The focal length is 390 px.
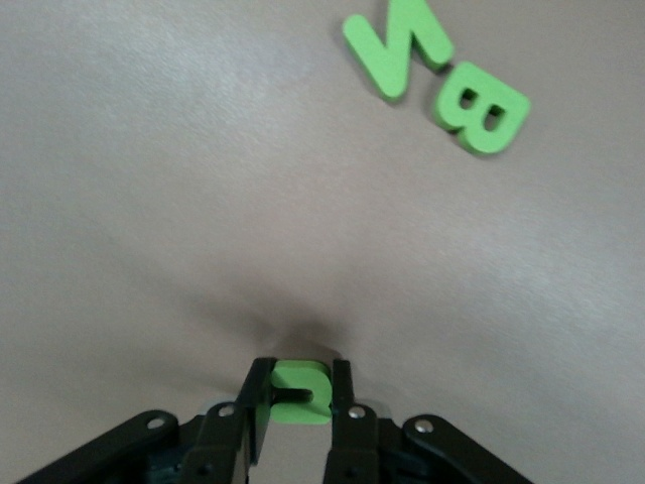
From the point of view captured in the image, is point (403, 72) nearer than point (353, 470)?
No

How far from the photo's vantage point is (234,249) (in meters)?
0.152

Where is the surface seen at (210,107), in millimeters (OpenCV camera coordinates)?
(-43, -52, 146)

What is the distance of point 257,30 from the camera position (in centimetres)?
14.3

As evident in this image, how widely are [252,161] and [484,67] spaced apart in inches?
3.71

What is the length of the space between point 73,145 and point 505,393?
0.198 meters

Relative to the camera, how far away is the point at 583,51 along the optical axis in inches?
5.73

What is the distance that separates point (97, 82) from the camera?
14.4cm

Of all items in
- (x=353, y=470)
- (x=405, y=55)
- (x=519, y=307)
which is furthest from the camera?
(x=519, y=307)

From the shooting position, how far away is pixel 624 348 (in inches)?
6.32

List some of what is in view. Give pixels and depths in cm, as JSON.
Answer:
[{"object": "green letter", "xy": [301, 391], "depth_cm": 15.5}]

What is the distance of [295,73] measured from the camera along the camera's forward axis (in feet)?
0.475

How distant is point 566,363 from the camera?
161 millimetres

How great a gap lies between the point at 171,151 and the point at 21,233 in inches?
2.65

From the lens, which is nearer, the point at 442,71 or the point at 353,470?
the point at 353,470

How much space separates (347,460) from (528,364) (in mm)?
106

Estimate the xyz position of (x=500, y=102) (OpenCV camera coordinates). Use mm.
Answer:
(63, -52, 140)

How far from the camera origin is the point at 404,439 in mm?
110
